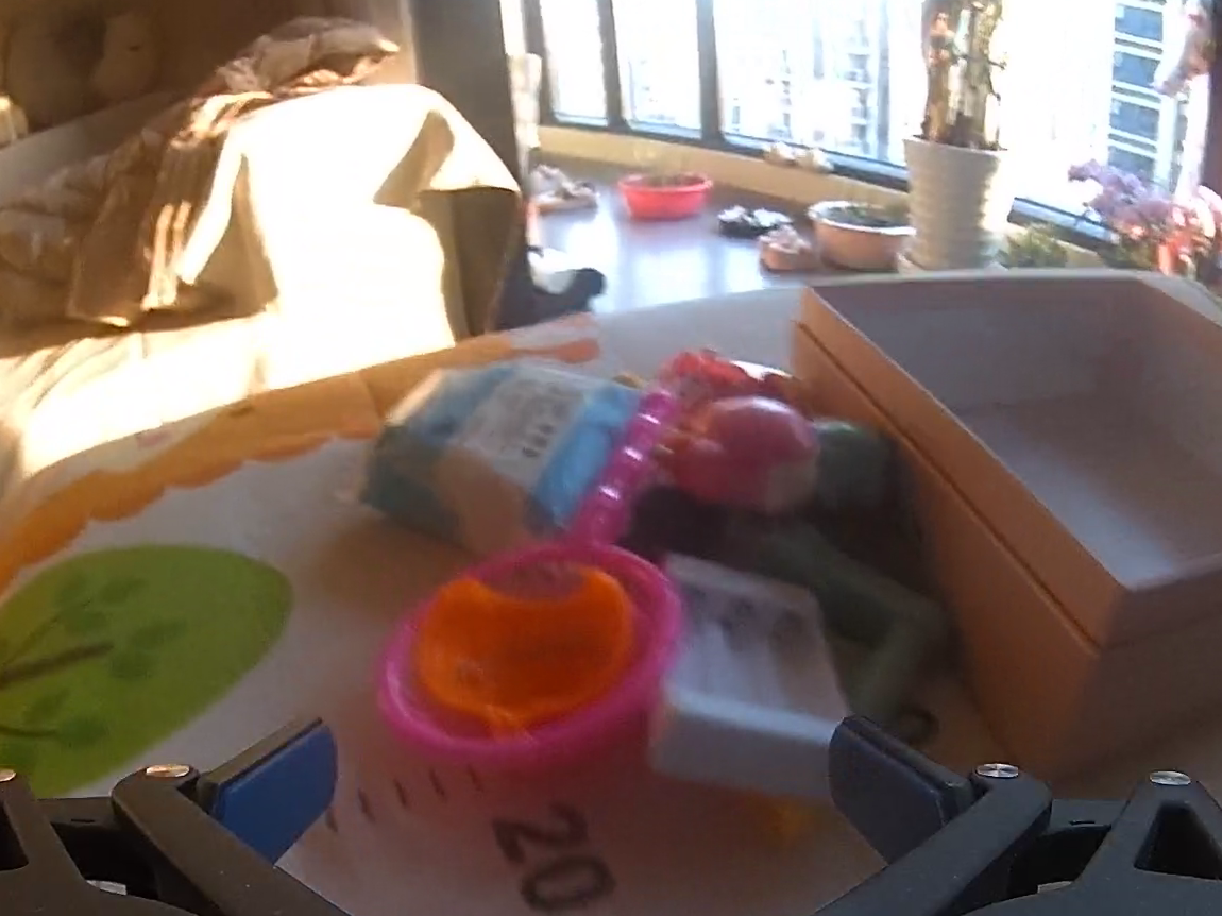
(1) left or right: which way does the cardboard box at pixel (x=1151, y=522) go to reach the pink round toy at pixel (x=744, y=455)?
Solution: left
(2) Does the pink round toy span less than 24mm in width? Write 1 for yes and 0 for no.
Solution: 0
